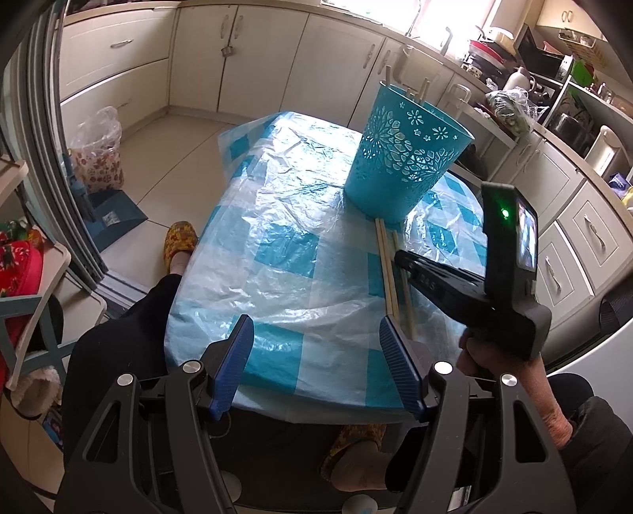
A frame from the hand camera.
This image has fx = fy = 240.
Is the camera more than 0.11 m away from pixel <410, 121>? yes
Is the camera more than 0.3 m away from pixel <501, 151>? yes
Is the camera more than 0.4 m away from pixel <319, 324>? no
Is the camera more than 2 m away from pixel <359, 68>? no
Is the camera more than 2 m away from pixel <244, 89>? no
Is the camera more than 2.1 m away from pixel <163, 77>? no
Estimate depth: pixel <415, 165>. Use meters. Pixel <415, 165> lies at roughly 0.24 m from the camera.
